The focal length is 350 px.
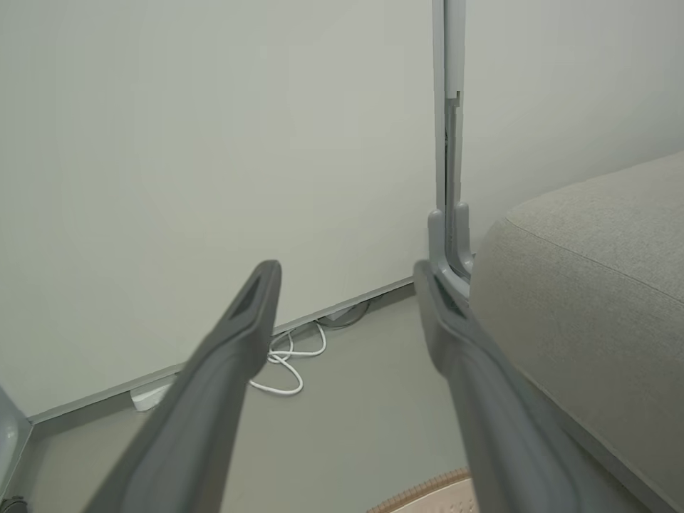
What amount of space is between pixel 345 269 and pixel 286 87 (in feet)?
1.31

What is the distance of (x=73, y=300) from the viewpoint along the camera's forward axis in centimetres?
62.0

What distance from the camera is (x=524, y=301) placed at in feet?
1.61

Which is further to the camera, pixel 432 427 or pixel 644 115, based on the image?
pixel 644 115

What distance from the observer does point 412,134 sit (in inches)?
28.62

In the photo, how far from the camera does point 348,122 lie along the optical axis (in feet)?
2.19

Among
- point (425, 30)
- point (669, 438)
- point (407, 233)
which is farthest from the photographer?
point (407, 233)

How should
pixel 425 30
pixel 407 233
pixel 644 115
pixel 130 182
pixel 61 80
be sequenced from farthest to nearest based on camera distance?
pixel 644 115 > pixel 407 233 > pixel 425 30 > pixel 130 182 > pixel 61 80

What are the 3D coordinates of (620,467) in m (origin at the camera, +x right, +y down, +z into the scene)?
(0.347, 0.265, 0.406)

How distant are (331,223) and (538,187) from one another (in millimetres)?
600

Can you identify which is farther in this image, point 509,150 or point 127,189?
point 509,150

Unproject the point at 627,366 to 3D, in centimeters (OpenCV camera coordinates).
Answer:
(31.4, 12.2, 36.1)

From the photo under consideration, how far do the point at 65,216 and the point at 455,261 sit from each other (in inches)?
32.74

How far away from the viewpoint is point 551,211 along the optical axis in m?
0.50

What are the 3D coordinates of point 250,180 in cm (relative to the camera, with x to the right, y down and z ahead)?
(-16.7, -14.1, 64.6)

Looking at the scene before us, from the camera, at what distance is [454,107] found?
736 mm

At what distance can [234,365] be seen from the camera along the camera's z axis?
0.08m

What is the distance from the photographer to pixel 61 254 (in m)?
0.58

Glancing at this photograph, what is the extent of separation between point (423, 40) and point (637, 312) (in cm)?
59.1

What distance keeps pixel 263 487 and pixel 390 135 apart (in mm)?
684

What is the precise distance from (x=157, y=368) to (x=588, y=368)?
762 millimetres

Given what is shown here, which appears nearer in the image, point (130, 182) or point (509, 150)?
point (130, 182)

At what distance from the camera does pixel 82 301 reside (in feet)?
2.06
